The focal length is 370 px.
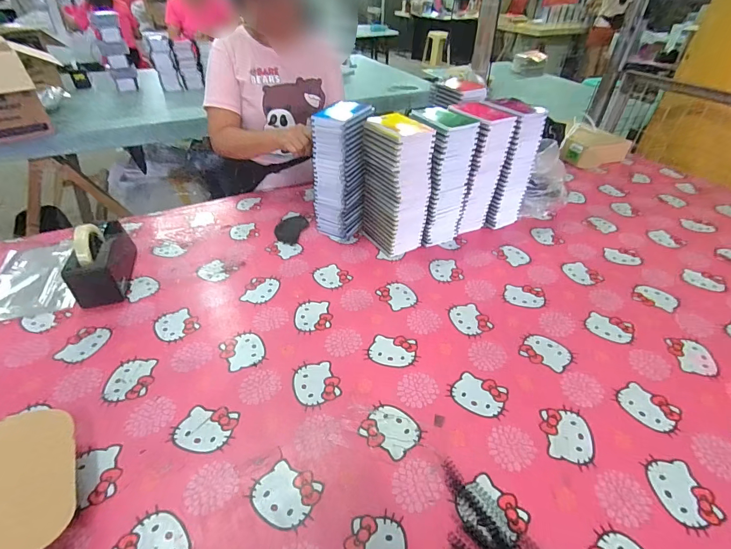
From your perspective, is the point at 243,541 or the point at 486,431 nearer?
the point at 243,541

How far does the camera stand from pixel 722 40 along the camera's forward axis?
4.328ft

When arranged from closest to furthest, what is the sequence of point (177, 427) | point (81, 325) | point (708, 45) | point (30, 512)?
point (30, 512) → point (177, 427) → point (81, 325) → point (708, 45)

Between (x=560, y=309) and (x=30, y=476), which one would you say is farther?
(x=560, y=309)

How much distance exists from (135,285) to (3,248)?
0.428 metres

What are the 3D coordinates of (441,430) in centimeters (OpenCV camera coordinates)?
(11.3, 23.1, 54.8)

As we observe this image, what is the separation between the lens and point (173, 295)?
77.2cm

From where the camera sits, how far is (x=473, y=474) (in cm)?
49.9

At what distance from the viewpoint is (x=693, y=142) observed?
1.366 m

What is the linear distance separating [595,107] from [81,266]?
1888mm

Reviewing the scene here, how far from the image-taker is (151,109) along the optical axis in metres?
2.046

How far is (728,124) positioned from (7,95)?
8.406 feet

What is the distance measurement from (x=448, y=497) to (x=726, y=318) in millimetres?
699

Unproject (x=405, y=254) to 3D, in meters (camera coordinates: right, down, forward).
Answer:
(0.095, -0.047, 0.888)

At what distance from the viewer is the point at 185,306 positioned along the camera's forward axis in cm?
75.0

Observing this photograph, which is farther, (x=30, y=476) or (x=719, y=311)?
(x=719, y=311)

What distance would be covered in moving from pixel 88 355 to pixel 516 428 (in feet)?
2.384

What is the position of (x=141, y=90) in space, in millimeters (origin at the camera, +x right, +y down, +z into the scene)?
(-1276, -1044, 2102)

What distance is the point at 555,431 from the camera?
546mm

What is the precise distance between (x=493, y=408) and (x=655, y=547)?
23.0 cm

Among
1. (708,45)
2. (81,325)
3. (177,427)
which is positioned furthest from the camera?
(708,45)

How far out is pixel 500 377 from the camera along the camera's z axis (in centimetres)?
61.9

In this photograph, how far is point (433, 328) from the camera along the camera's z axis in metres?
0.703
